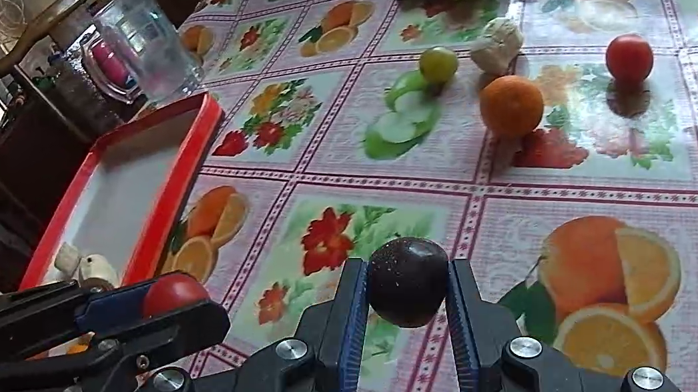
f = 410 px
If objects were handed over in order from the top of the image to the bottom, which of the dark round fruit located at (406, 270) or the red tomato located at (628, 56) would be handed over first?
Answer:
the red tomato
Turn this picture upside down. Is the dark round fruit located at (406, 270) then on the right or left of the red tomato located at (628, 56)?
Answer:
right
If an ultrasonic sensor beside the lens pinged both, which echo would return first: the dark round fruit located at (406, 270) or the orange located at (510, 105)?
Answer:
the dark round fruit
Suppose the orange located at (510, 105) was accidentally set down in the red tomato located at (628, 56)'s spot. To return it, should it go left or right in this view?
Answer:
left
